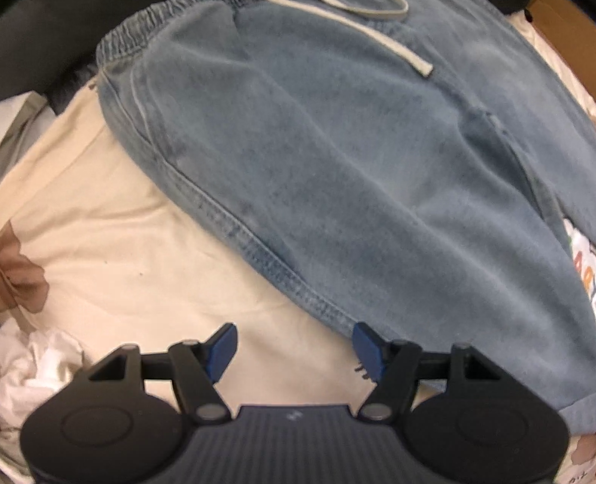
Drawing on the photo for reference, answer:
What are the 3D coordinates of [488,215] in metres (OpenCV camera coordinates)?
(0.163, -0.024, 0.201)

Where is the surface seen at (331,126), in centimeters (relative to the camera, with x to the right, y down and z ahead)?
(2.5, -8.7, 19.9)

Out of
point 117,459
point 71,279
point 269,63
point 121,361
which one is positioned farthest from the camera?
point 269,63

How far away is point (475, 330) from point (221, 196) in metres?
0.22

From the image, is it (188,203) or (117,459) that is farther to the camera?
(188,203)

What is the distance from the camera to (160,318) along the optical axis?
171mm

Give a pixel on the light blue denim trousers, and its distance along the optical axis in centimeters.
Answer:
(373, 177), 19.8 centimeters

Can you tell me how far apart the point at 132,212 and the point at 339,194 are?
147mm

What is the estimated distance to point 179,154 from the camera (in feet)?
0.56

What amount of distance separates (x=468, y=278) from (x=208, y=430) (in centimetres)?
21.0

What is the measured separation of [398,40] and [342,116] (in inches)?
4.37

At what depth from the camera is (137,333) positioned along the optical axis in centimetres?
16.8

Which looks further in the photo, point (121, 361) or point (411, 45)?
point (411, 45)

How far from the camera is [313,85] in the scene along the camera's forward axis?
0.20 meters

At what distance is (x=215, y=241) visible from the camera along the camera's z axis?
0.18 meters

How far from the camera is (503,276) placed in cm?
20.0

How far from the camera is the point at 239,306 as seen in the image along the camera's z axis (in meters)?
0.18

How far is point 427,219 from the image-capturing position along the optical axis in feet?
0.65
